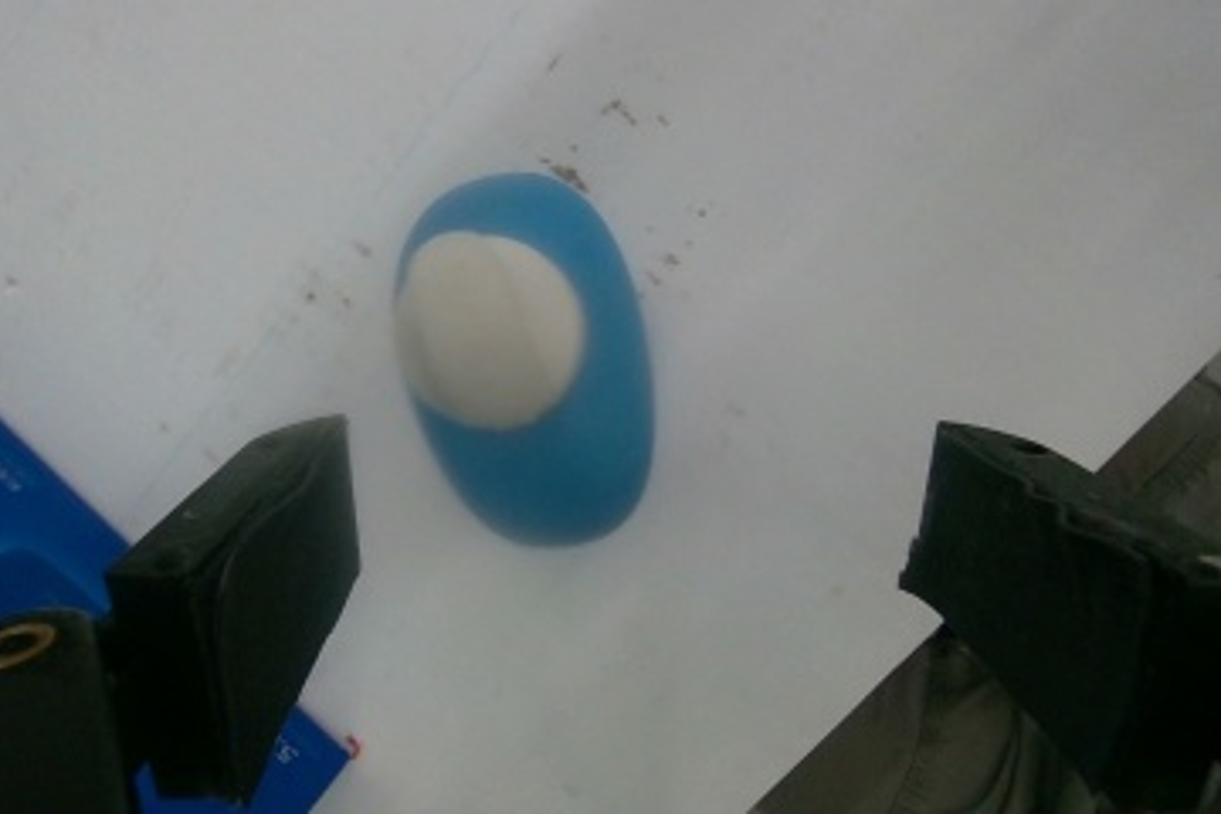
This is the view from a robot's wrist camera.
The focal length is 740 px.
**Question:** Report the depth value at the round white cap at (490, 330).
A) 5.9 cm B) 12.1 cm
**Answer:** B) 12.1 cm

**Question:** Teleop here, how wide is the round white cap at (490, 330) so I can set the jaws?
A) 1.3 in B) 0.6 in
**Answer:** A) 1.3 in

